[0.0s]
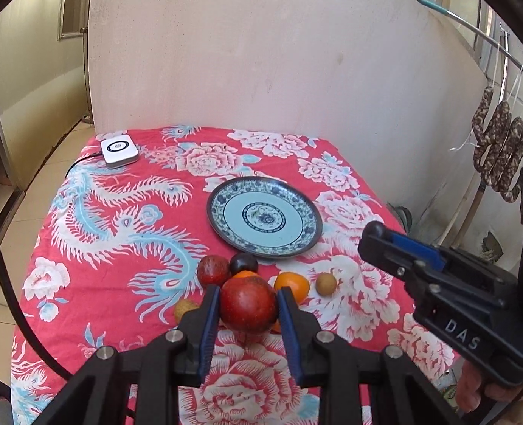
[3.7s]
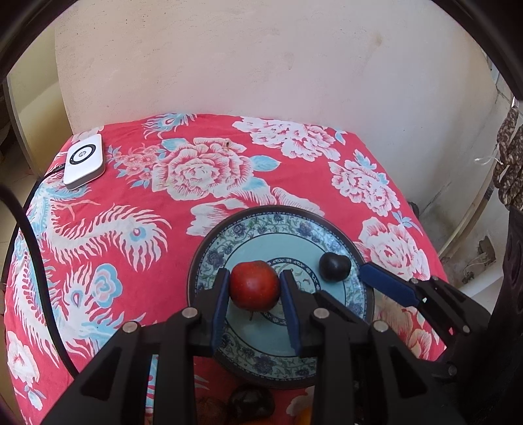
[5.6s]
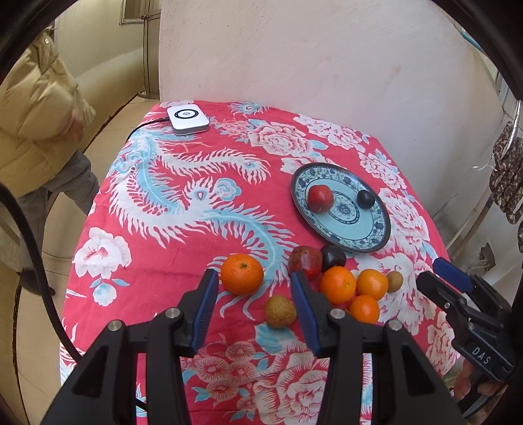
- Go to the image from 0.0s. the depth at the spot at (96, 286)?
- 17.9 cm
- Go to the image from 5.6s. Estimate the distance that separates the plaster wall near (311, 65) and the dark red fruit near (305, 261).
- 38.8 cm
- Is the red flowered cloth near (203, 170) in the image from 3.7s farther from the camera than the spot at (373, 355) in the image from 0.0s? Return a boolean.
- True
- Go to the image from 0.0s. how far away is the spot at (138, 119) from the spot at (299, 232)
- 38.8 cm
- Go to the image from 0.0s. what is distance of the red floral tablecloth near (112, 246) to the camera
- 21.7 cm
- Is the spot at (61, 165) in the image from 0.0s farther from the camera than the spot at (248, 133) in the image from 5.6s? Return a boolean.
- True
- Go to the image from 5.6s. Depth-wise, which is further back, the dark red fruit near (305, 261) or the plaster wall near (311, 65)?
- The plaster wall
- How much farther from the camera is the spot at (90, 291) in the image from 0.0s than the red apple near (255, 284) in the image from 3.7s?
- 6.8 cm
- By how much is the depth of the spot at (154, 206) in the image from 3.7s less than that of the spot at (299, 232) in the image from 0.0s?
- 11.8 cm
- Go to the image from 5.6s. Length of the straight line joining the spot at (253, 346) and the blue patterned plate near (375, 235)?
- 19.2 cm
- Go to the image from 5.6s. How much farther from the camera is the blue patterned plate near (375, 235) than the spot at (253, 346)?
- 8.2 cm
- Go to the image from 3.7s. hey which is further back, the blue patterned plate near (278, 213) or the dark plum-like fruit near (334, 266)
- The blue patterned plate
